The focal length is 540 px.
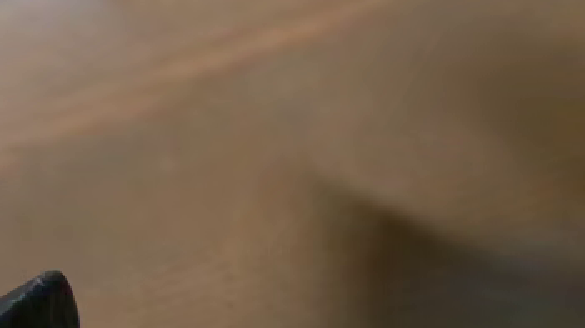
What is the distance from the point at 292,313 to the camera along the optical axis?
0.20m

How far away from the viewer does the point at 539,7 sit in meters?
0.21

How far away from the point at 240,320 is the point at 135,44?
0.19m

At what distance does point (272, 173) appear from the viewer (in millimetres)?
231

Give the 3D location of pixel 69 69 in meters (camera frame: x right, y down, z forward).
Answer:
(-0.135, -0.058, 0.335)

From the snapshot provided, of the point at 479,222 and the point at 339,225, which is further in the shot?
the point at 339,225

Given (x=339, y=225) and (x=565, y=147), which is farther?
(x=339, y=225)

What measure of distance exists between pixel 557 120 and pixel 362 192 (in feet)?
0.25

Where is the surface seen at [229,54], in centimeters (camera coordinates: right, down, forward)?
(-3.2, -5.8, 28.1)

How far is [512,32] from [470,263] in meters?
0.10

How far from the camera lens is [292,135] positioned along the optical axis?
0.24 m

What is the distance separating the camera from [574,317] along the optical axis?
157 millimetres

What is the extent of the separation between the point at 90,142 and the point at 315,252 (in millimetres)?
149

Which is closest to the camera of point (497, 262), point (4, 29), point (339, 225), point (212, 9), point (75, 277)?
point (497, 262)

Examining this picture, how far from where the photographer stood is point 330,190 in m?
0.21

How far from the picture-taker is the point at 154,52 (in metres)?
0.31

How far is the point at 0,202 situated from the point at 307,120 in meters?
0.17

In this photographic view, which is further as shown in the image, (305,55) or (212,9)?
(212,9)

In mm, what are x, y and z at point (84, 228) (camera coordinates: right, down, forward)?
(-95, 29, 261)

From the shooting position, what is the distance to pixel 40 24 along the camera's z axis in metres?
0.38

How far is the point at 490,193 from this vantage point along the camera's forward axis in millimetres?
186

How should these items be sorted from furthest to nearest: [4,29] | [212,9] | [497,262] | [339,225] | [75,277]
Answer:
[4,29] → [212,9] → [75,277] → [339,225] → [497,262]

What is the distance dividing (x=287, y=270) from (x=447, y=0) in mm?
139
